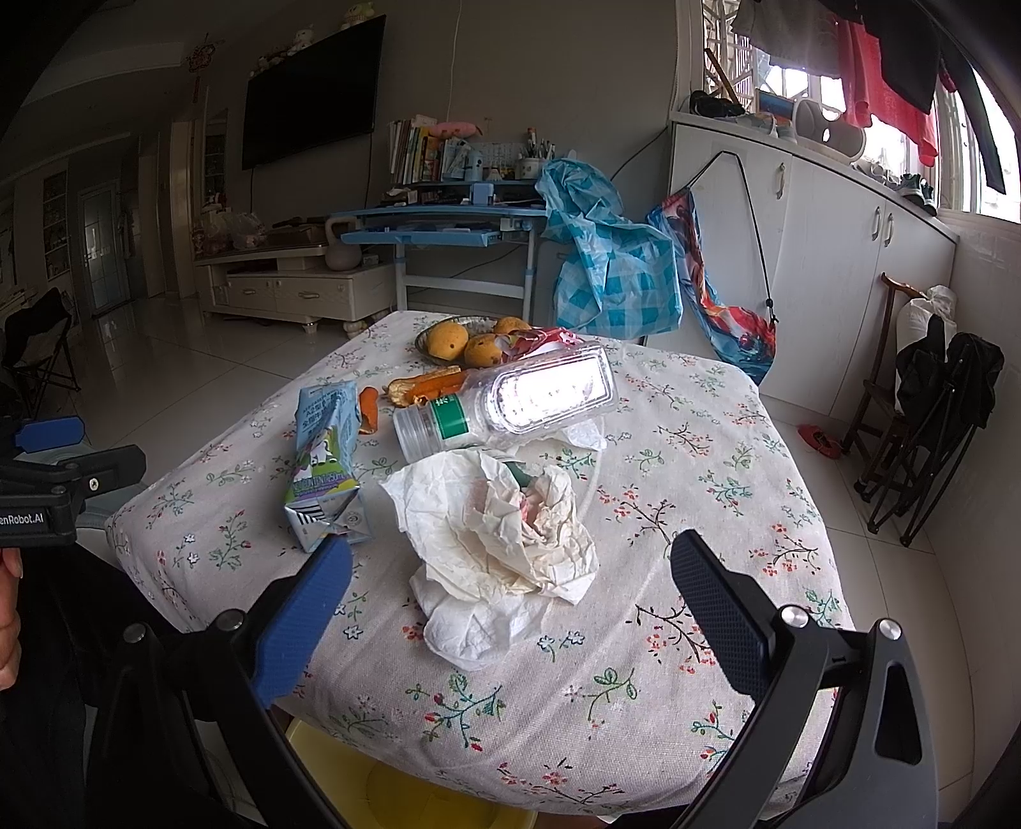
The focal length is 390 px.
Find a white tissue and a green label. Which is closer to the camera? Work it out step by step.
White tissue: pixel (494, 571), depth ≈ 19.2 cm
Green label: pixel (448, 410), depth ≈ 26.9 cm
Comparison: 19.2 < 26.9
Answer: white tissue
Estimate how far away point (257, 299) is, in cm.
176.9
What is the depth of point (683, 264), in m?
1.075
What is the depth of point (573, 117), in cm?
117.9
